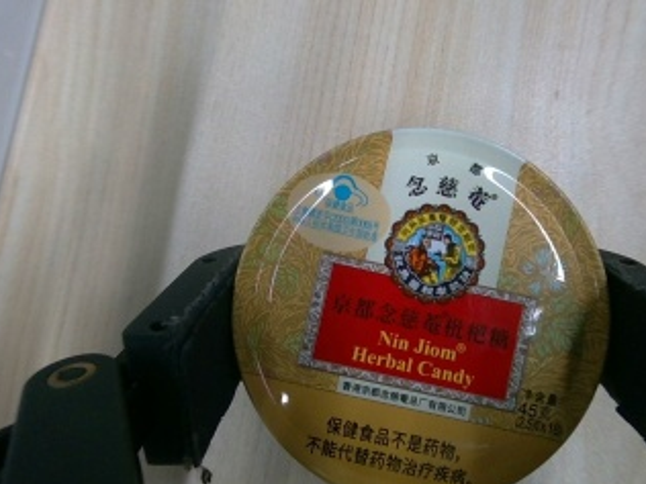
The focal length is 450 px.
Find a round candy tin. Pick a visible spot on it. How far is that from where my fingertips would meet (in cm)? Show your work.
Where the fingertips would meet: pixel (410, 274), depth ≈ 11.4 cm
Round candy tin: pixel (422, 295), depth ≈ 7.8 cm
Forward = object depth − fingertip depth = 7.8 − 11.4 = -3.6 cm
Right of the fingertips ≈ -0.1 cm
Down from the fingertips ≈ 0.1 cm
Straight-line distance = √(forward² + right² + down²) = √((-3.6)² + (-0.1)² + 0.1²) = 3.6 cm
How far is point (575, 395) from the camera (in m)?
0.08
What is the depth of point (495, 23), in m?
0.12
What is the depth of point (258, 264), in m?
0.08
